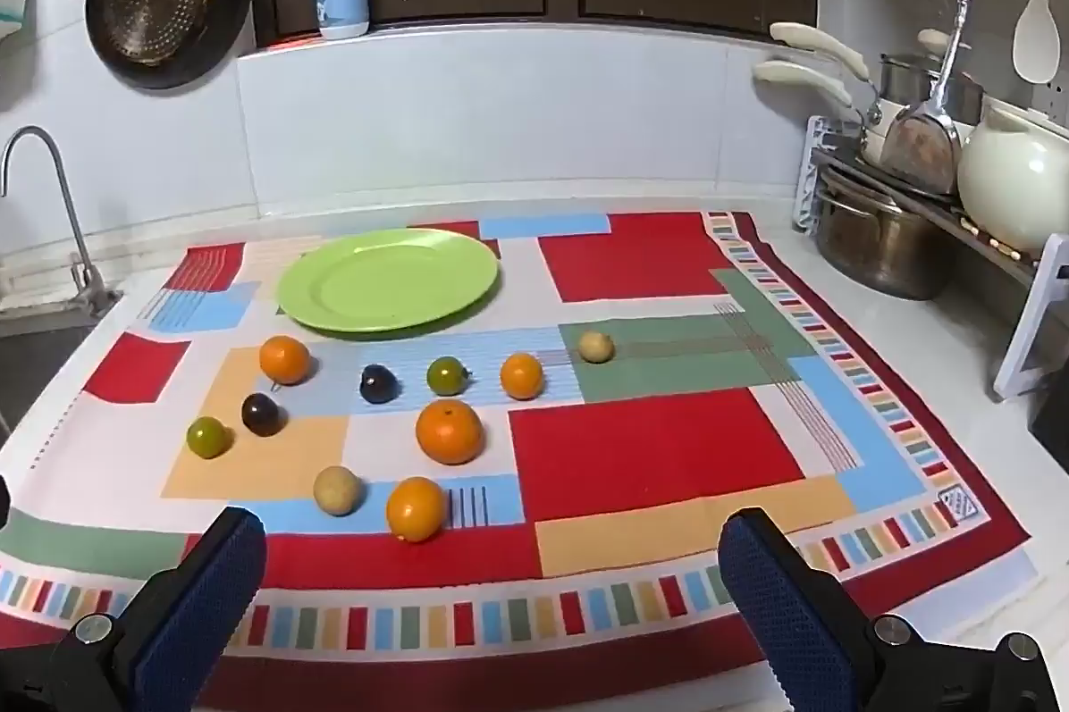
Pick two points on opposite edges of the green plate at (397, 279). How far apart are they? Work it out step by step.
Physical size: about 21.7 cm
Opposite edges: (277, 295), (498, 266)
Apparent size = sqrt((498 - 277)^2 + (295 - 266)^2) = 223 px
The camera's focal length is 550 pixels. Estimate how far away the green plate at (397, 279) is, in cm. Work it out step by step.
Depth = focal length * physical size / apparent size = 550 * 21.7 / 223 = 53.5 cm
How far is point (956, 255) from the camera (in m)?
0.485
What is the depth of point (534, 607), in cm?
25.2
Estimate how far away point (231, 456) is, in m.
0.344
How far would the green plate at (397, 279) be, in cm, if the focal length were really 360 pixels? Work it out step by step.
Depth = focal length * physical size / apparent size = 360 * 21.7 / 223 = 35.0 cm
